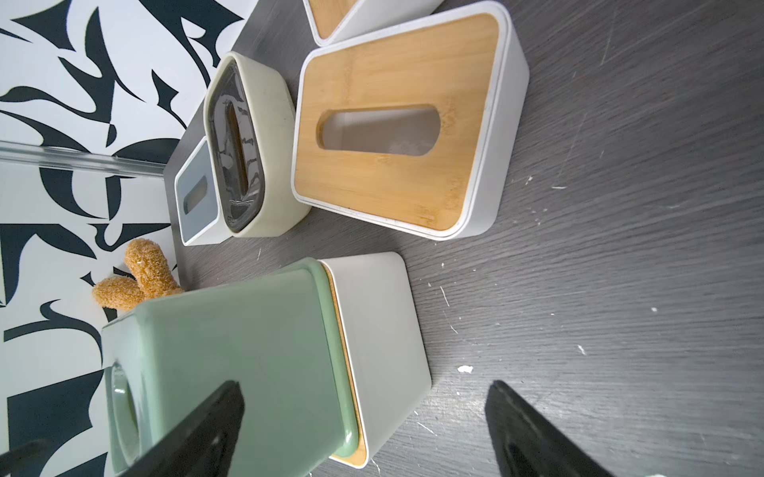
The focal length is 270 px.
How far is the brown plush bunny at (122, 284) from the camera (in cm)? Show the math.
Physical size ≈ 17.4 cm
Edges: (95, 299), (166, 261)
Size in the image = √((166 - 95)² + (299 - 261)²) = 81 px
Distance = focal length · physical size / size in the image = 270 · 17.4 / 81 = 58.0 cm
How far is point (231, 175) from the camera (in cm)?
33.7
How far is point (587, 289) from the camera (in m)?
0.167
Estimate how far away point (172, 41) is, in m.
0.456
